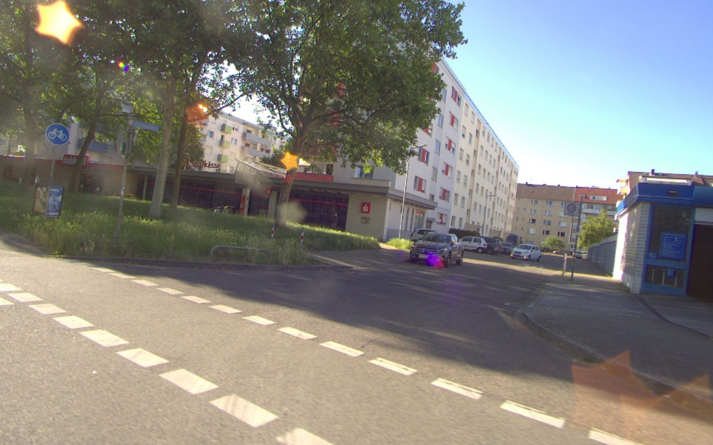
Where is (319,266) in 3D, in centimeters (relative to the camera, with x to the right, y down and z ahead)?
(-116, 132, 1375)

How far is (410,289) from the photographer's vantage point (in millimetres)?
11513

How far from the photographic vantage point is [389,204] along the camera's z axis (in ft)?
117

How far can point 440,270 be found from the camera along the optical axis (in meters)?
18.7

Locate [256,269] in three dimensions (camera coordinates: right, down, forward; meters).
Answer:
(-2.64, 1.20, 11.43)

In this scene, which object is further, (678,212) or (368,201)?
(368,201)

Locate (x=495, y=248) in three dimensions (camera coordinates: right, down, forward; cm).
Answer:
(1410, 251, 4502)

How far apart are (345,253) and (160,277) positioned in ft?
38.6

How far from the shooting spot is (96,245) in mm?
9901

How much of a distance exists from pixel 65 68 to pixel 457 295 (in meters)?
18.5

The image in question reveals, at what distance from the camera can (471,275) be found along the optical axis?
59.4 feet

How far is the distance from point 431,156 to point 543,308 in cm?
3520

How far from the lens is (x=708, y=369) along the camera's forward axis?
20.2 feet

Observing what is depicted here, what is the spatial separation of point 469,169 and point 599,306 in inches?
1939

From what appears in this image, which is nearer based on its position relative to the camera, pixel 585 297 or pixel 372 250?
pixel 585 297

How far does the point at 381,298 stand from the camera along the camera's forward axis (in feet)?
30.7

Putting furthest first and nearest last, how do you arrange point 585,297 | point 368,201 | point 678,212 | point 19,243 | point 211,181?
point 211,181
point 368,201
point 678,212
point 585,297
point 19,243

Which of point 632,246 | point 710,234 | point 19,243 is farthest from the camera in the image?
point 710,234

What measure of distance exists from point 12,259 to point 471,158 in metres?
57.7

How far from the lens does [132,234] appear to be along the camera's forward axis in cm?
1088

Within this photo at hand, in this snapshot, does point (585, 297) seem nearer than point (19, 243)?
No

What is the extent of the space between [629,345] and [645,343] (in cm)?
67

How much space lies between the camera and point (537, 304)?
38.1 feet
